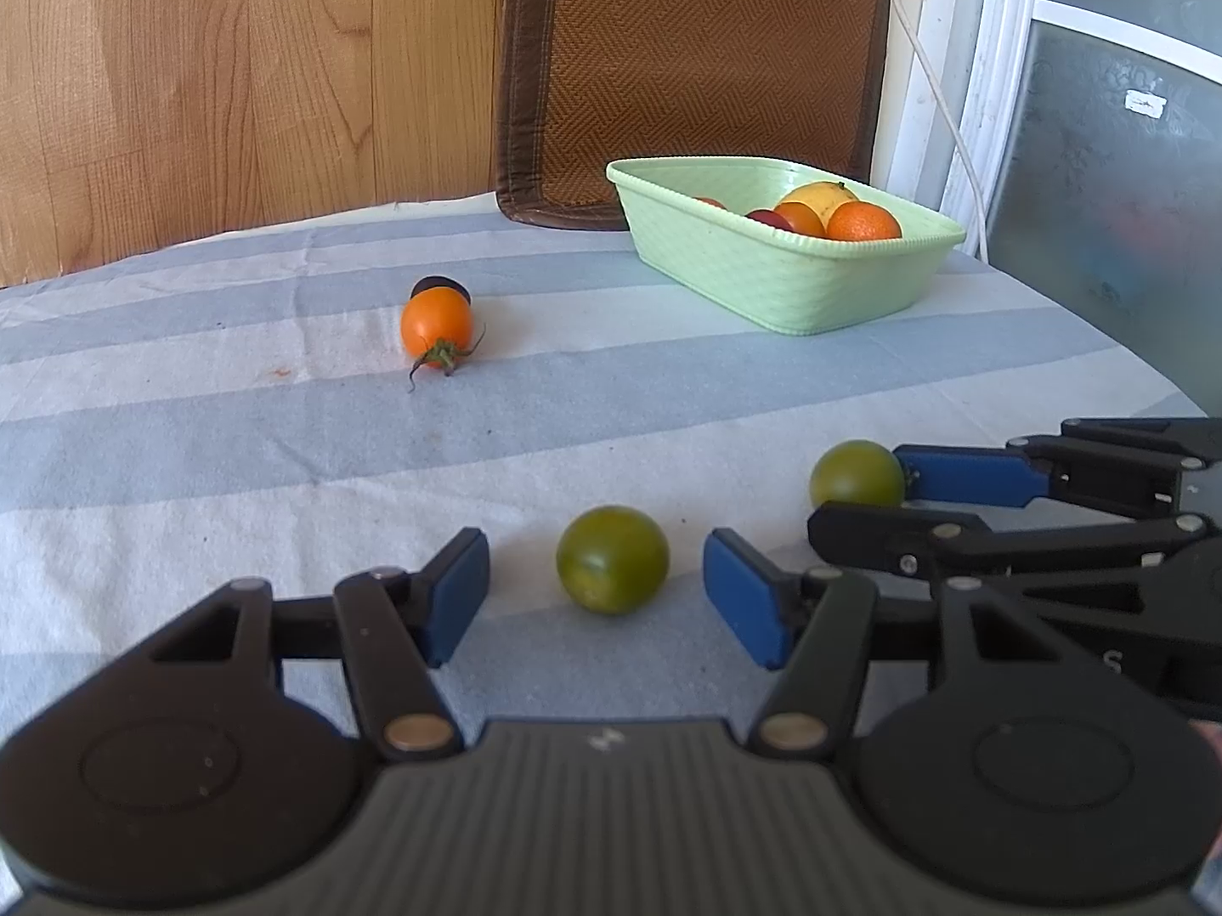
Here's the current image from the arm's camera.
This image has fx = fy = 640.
- Suppose the picture is drawn on a screen starting at its top row. Which shows up first, the small round dull-green fruit at (611, 553) or the orange tomato at (856, 219)?
- the orange tomato
- If I put my fingers on the right side of the small round dull-green fruit at (611, 553), from the camera's view, are they between the small round dull-green fruit at (611, 553) and the orange tomato at (856, 219)?
- yes
- Which side of the small round dull-green fruit at (611, 553), left or right, should a spoon go if it must sit between the small round dull-green fruit at (611, 553) and the orange tomato at (856, 219) in the picture?
- right
